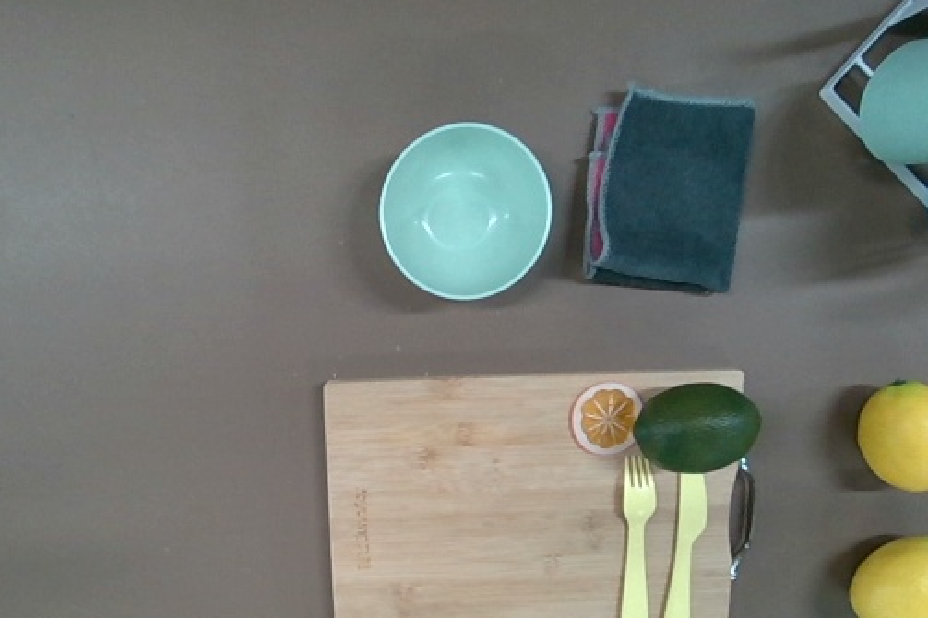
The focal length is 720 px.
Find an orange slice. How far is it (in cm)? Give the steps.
Pixel: (604, 410)
Edge pixels: (606, 382), (606, 454)
Size in pixels = 454 - 382 = 72 px
Real size ~ 5.7 cm
Depth = focal length * real size / size in pixels = 720 * 5.7 / 72 = 57.0 cm
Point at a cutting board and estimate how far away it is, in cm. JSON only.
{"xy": [476, 528], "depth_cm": 58.2}
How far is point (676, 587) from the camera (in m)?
0.585
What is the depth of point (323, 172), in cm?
54.7
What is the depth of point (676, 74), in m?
0.531
